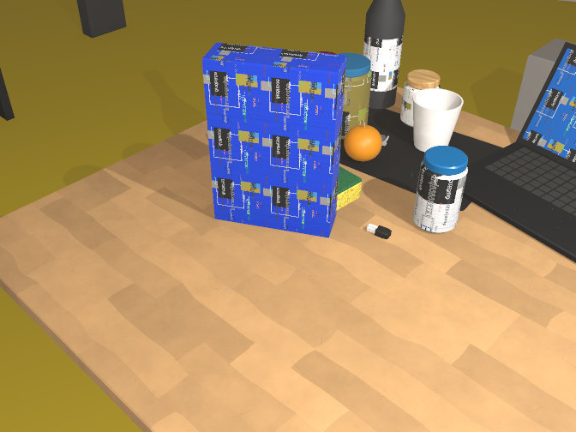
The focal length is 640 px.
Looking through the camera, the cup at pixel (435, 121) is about 1146 mm away.
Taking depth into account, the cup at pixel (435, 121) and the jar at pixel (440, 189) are 233 mm apart.
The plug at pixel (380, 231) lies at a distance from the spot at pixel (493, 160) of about 301 mm.
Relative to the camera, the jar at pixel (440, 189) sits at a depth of 954 mm.
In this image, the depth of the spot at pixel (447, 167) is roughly 935 mm.
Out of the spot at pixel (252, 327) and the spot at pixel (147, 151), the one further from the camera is the spot at pixel (147, 151).
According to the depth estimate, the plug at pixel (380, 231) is 996 mm from the camera.
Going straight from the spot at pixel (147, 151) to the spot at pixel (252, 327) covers 495 mm.
